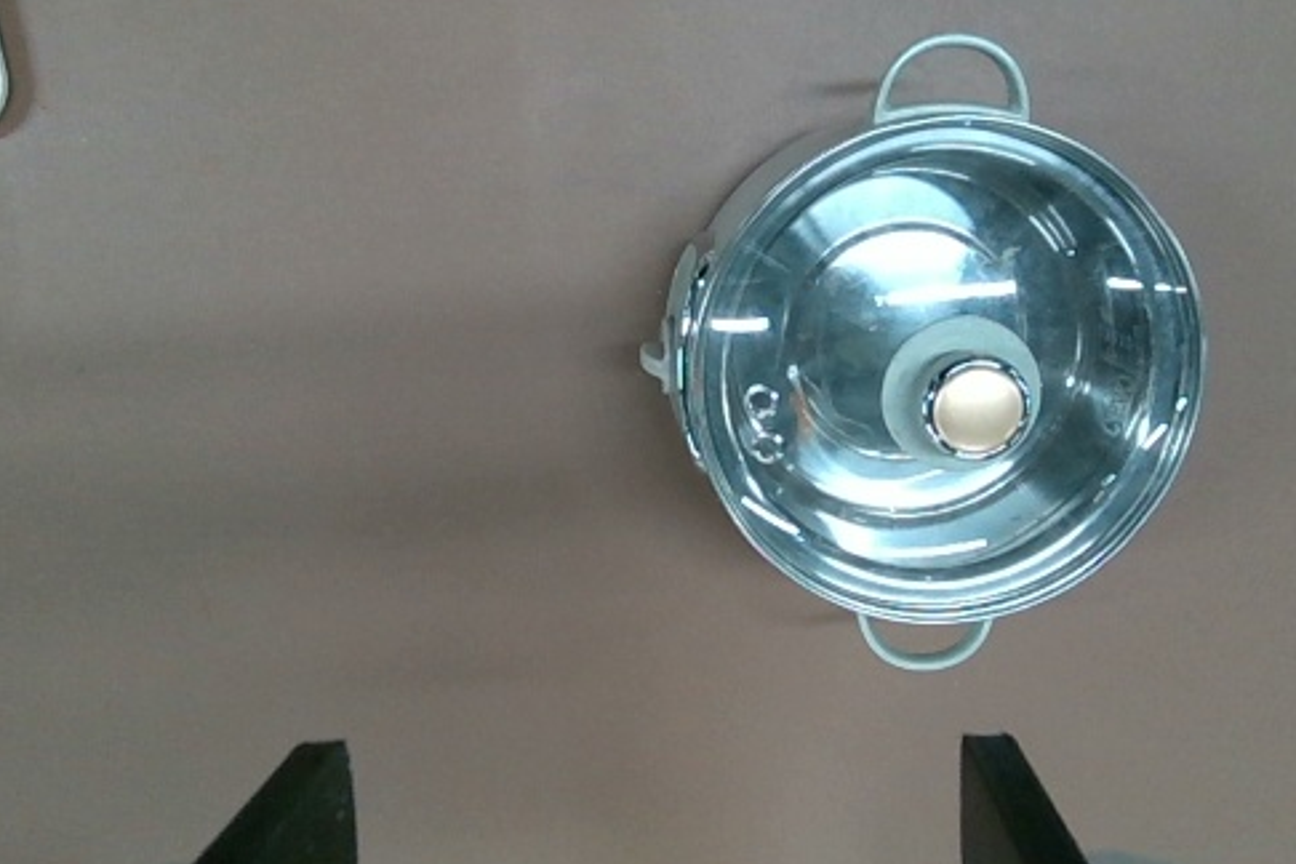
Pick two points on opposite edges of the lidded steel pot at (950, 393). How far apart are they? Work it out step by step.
Physical size: about 23.8 cm
Opposite edges: (736, 519), (1142, 198)
Size in the image = sqrt((1142 - 736)^2 + (519 - 198)^2) = 518 px
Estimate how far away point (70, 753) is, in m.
0.639
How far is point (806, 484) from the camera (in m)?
0.509
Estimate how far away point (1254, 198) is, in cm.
58.8
